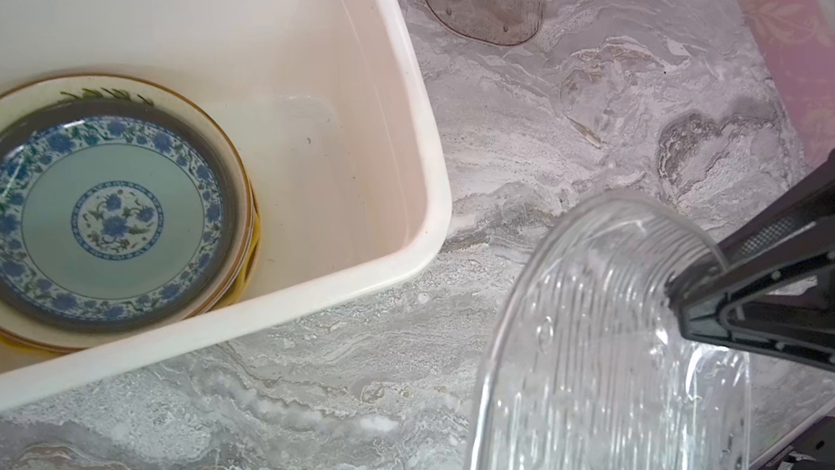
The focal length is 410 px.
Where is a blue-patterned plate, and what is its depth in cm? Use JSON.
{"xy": [98, 195], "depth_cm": 28.8}
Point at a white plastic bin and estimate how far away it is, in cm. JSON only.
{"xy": [257, 20], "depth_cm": 30.0}
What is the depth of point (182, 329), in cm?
18.1
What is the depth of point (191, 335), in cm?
18.2
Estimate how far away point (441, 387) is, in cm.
38.8
